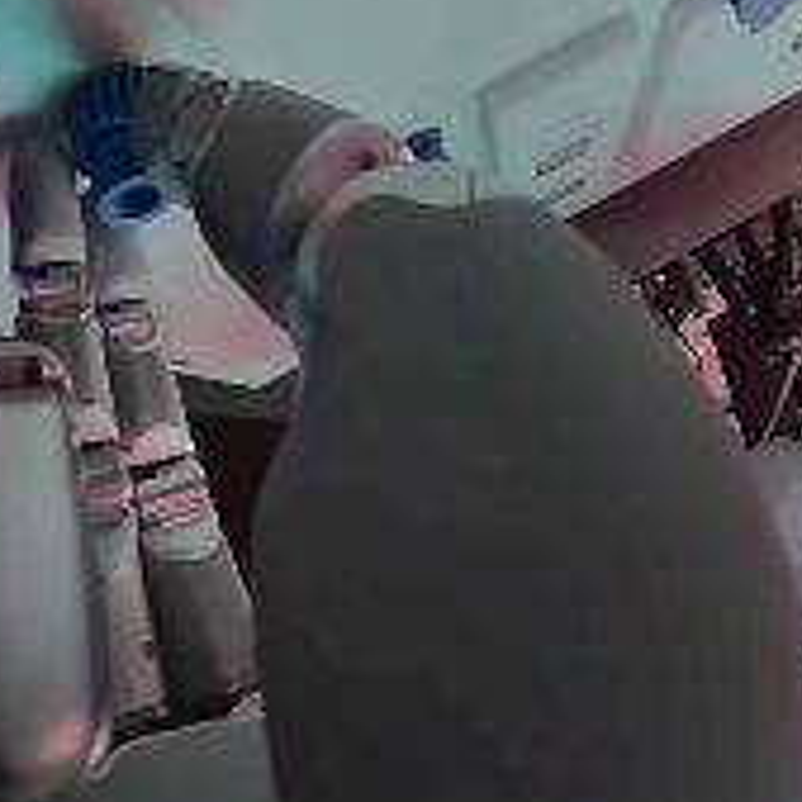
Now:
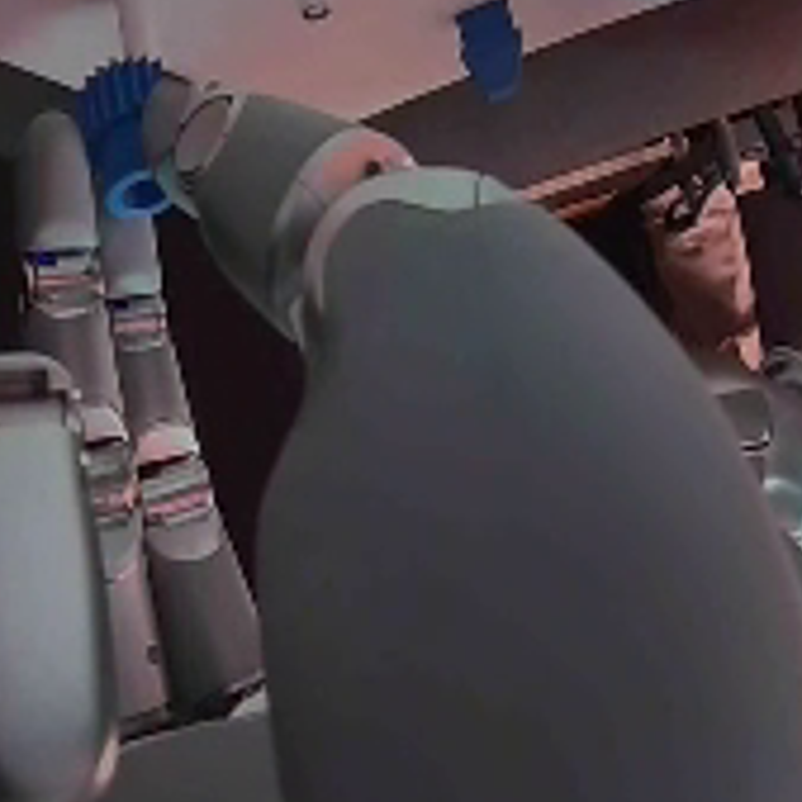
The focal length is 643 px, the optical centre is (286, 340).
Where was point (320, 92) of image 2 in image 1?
hidden
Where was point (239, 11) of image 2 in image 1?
[236, 309]
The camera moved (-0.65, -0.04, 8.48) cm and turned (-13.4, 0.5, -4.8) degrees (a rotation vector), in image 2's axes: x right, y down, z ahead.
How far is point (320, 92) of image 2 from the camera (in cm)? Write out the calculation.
Same point in image 1: hidden, so can't triangulate
Depth by eye ≈ 23.6 cm
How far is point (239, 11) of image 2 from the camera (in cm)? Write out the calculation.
Same point in image 1: (236, 309)
Lens distortion: too large to triangulate
Depth by eye ≈ 16.5 cm
